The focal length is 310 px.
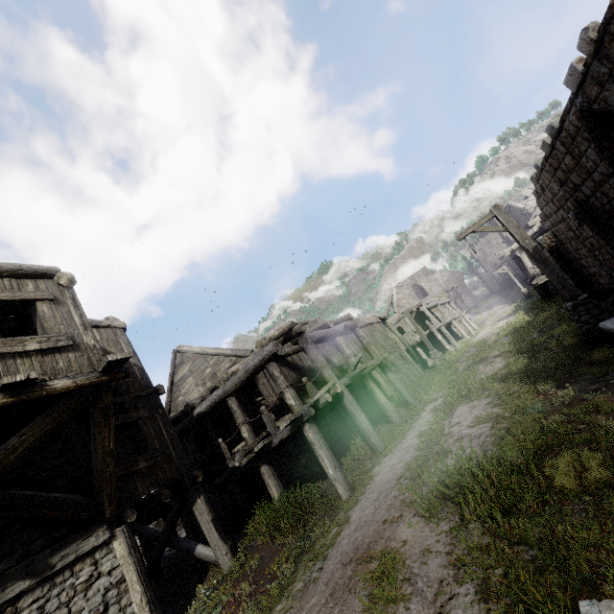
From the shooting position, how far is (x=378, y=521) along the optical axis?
5.80 metres

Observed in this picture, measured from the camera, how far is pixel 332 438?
40.4 ft

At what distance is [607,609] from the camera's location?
2.38 meters

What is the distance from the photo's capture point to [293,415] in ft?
28.2

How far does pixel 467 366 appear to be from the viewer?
49.1ft

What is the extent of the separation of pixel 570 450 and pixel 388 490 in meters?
3.53

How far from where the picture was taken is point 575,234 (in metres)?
11.4

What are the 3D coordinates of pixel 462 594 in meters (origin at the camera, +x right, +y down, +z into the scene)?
(1.73, 3.19, 3.41)

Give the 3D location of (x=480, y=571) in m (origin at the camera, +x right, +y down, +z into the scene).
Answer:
(2.02, 3.08, 3.58)

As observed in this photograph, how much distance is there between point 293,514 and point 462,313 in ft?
111

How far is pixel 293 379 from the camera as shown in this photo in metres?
13.3

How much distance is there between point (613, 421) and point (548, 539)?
91.6 inches

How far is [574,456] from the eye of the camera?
4547mm

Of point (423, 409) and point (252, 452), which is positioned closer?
point (252, 452)

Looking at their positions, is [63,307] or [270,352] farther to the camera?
[270,352]

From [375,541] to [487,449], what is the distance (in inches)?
106

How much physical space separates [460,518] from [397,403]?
1150cm

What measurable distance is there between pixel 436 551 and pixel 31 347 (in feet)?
25.5

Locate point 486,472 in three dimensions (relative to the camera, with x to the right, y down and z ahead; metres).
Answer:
(2.84, 2.61, 4.84)

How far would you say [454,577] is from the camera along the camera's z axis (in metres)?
3.69

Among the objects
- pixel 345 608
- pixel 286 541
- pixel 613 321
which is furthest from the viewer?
pixel 286 541

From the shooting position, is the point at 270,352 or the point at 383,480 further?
the point at 270,352

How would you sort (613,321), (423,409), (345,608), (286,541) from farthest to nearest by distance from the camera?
1. (423,409)
2. (286,541)
3. (613,321)
4. (345,608)
